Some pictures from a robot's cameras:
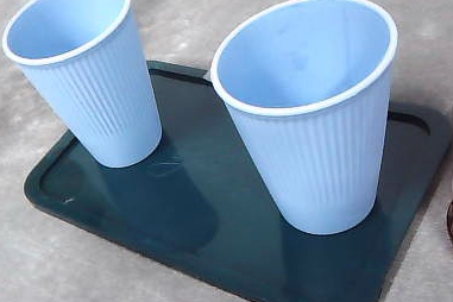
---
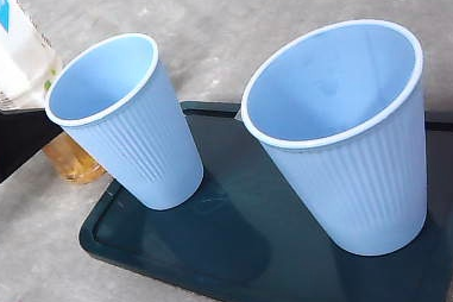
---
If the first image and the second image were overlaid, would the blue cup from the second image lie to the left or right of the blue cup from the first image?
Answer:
Right.
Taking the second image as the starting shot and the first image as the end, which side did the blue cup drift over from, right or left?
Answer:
Right.
